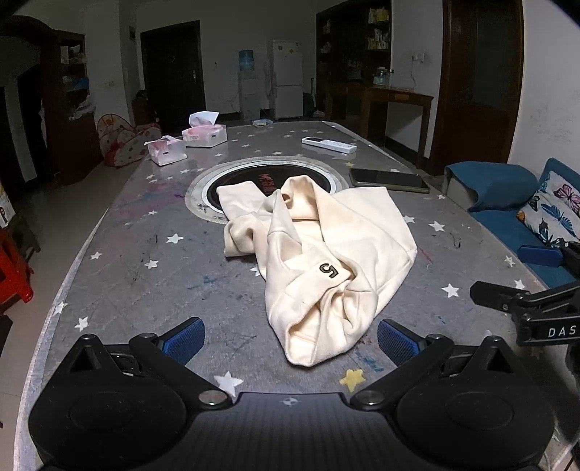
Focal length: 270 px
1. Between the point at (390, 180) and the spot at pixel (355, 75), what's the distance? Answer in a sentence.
The distance is about 421.0 cm.
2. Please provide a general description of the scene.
The scene shows an indoor room with a long grey, star-patterned table on which a crumpled cream garment lies. Tissue boxes and a few flat items rest farther along the table, and blue seating is visible on the right. Dark wooden doors and a water dispenser stand in the background.
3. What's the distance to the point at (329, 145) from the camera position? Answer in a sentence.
It's 67.2 cm away.
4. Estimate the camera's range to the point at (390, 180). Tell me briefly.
Looks like 50.3 cm.
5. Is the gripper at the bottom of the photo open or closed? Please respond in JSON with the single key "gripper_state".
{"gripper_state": "open"}
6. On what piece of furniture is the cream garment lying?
The cream garment is lying on the grey table decorated with stars.
